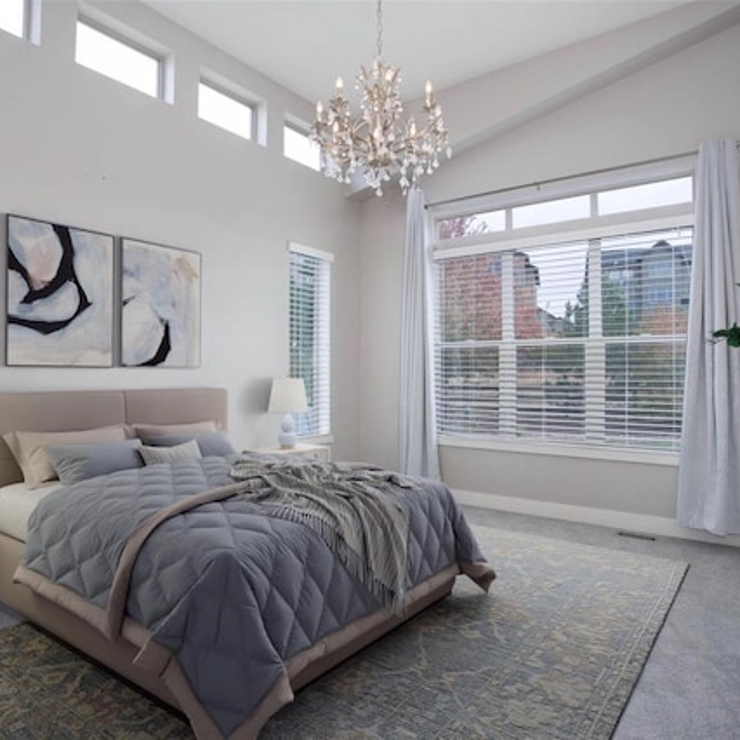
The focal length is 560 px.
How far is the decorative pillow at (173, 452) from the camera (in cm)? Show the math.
Edges: (140, 455), (199, 449)
True size ≈ 36.8 cm
Size in pixels = √((199 − 140)² + (455 − 449)²) = 59 px
Depth = focal length × true size / size in pixels = 560 × 36.8 / 59 = 349.3 cm
